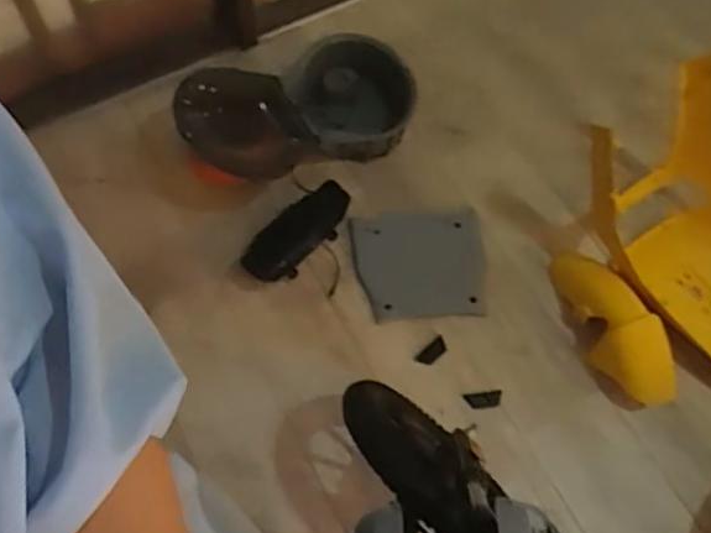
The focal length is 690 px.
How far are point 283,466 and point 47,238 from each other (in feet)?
3.791

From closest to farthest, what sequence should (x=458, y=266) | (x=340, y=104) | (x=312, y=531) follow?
(x=312, y=531) → (x=458, y=266) → (x=340, y=104)

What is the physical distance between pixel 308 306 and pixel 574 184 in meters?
0.614

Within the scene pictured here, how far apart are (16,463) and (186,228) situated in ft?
4.108

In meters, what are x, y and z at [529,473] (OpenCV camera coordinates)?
(0.336, 0.400, 1.397)

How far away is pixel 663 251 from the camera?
150.3 centimetres

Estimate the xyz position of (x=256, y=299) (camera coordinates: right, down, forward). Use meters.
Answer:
(-0.215, 0.071, 1.478)

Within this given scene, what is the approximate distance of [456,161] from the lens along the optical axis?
1529 millimetres

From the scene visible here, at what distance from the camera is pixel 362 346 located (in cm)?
145.7

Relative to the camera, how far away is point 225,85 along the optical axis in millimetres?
1421

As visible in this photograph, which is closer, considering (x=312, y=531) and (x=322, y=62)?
(x=312, y=531)

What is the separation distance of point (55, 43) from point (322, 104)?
681 mm

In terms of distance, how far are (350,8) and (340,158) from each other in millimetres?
457

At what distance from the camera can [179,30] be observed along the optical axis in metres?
1.525

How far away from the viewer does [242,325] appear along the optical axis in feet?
4.786

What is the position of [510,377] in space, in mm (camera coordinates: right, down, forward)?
(309, 223, 1437)

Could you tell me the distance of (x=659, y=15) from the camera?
5.228ft

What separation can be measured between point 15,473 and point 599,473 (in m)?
1.301

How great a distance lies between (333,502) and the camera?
1.367 metres

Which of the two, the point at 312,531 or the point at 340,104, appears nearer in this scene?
the point at 312,531

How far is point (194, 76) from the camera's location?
1445 mm

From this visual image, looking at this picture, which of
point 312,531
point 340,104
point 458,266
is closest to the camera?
point 312,531

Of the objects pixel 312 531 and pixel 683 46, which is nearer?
pixel 312 531
